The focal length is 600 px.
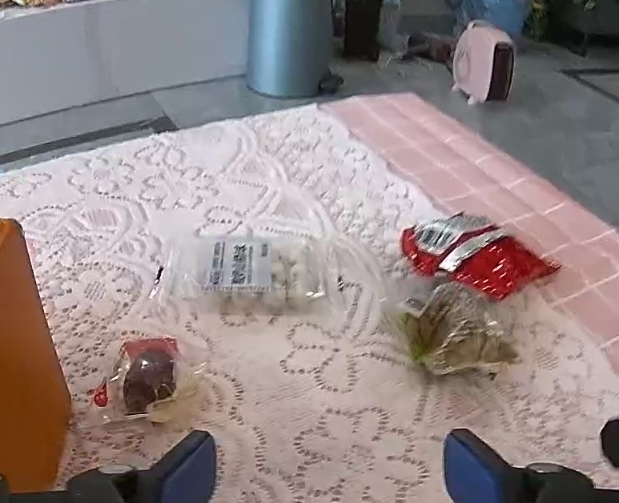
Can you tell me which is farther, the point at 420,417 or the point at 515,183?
the point at 515,183

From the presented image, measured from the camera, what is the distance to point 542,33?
246.1 cm

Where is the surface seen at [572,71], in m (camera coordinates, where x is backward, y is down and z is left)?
(-2.151, -0.736, -1.041)

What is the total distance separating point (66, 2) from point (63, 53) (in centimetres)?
14.0

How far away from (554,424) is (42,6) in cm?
159.4

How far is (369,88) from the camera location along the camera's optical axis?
1748 millimetres

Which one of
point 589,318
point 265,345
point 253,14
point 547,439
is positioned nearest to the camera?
point 547,439

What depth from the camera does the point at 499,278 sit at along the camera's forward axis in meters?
0.344

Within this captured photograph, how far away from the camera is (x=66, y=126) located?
147.0 centimetres

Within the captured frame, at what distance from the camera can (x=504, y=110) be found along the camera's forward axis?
5.617 feet

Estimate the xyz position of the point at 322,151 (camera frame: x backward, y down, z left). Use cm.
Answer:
(-52.7, -8.9, -1.1)

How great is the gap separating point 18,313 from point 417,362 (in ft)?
0.684

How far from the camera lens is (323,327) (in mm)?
347

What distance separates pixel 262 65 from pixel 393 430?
1484mm

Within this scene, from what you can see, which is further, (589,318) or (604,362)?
(589,318)

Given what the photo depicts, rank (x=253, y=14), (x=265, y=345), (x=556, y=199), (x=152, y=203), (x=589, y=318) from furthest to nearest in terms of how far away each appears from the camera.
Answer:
(x=253, y=14)
(x=556, y=199)
(x=152, y=203)
(x=589, y=318)
(x=265, y=345)

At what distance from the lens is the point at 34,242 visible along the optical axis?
39.7cm

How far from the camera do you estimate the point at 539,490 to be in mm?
91

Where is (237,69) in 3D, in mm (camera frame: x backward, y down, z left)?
(-1740, -551, 218)

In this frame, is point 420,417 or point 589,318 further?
point 589,318

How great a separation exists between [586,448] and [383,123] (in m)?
0.391

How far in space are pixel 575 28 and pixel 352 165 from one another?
2.374 m

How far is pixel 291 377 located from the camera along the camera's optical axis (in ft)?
1.029
